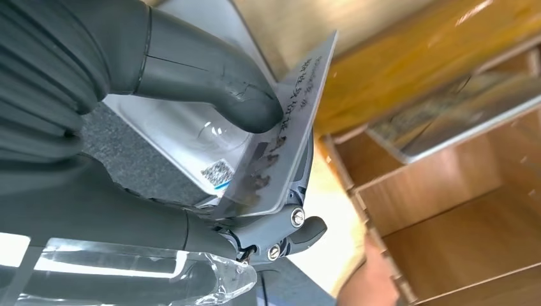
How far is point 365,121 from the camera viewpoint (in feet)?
0.477

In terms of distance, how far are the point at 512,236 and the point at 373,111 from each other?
14.9cm

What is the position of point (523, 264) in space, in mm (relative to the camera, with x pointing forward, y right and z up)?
(181, 169, -72)

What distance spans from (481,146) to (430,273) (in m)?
0.102

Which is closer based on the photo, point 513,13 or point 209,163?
point 513,13

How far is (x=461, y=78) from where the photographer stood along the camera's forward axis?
13.1 cm

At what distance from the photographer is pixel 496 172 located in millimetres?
210

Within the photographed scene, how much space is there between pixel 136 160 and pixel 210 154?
1.210m

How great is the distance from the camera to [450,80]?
13.4 cm

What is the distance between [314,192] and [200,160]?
0.152 metres

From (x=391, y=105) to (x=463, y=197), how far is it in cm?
13.4

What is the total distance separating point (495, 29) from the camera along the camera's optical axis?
0.446 ft

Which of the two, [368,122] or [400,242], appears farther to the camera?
[400,242]

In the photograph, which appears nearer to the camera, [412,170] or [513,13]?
[513,13]

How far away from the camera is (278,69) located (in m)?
0.195

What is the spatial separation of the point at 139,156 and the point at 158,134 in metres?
1.187

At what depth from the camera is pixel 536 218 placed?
0.193 meters

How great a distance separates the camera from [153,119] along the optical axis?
0.177m

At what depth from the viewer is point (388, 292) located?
39.5cm

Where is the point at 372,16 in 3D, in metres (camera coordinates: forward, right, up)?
(0.181, 0.068, 0.093)

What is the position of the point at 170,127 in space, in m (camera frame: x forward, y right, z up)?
(0.181, -0.065, 0.019)
